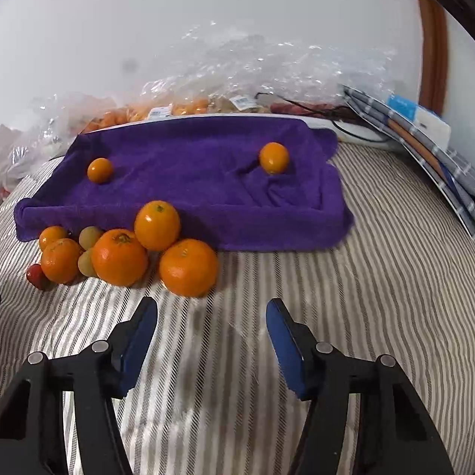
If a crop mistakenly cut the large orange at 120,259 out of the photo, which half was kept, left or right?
Right.
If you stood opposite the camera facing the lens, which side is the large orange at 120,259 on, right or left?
Right.
